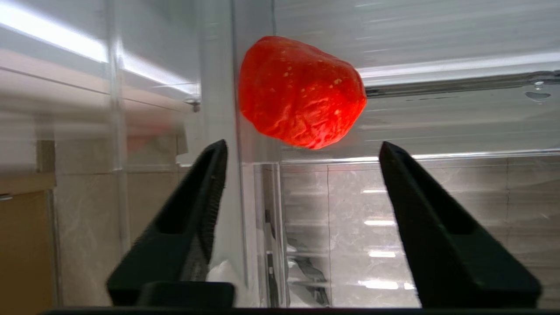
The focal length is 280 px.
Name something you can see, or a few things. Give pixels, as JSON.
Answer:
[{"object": "fruit", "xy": [302, 91]}]

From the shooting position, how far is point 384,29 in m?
0.23

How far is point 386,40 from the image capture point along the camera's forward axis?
235 millimetres

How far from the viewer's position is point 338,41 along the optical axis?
0.24 meters

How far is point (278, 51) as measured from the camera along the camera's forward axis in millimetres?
154

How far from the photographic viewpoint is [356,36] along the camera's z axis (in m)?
0.23

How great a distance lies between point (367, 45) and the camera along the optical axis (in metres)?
0.24
